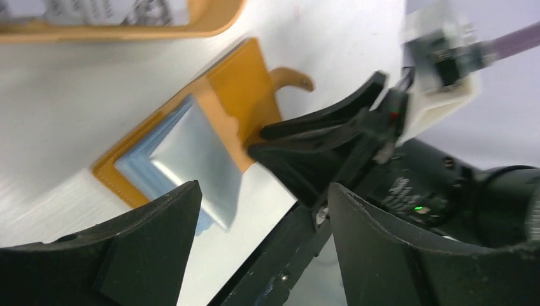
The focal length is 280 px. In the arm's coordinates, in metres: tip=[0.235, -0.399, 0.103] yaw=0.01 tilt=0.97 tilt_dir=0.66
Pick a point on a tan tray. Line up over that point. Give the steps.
Tan tray: pixel (214, 14)
Going straight down, the gripper lands at: (184, 153)
Gap right in the picture ~ 0.026 m
Gap up in the picture ~ 0.091 m
Picture right, in the arm's axes = (cos(yaw), sin(yaw)) = (cos(0.01), sin(0.01)) = (1.000, 0.010)
Picture up, in the arm's axes = (-sin(yaw), cos(yaw)) = (-0.010, 1.000)
Move = gap right * picture right + gap up * picture up = 0.026 * (1.000, 0.010) + 0.091 * (-0.010, 1.000) = (0.025, 0.091) m
New position = tip + move = (0.235, -0.399) + (0.025, 0.091) = (0.260, -0.308) m
Length of the move = sqrt(0.025**2 + 0.091**2) = 0.094 m
Lined up before moving (within 0.02 m)? 0.094 >= 0.02, so no
